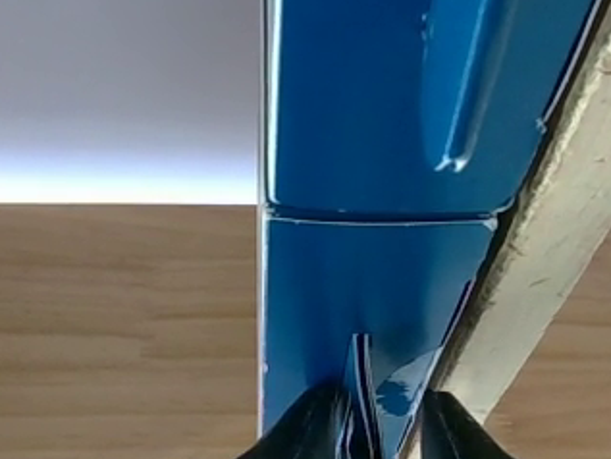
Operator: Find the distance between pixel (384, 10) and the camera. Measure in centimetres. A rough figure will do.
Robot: 8 centimetres.
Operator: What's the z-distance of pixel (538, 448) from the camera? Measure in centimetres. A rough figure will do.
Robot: 34 centimetres.
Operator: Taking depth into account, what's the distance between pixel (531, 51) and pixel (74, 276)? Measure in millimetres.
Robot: 337 millimetres.
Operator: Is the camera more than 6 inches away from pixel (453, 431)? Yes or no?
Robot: No.
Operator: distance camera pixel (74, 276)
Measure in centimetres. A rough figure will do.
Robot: 39 centimetres.
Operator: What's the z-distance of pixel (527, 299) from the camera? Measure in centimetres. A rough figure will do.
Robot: 12 centimetres.
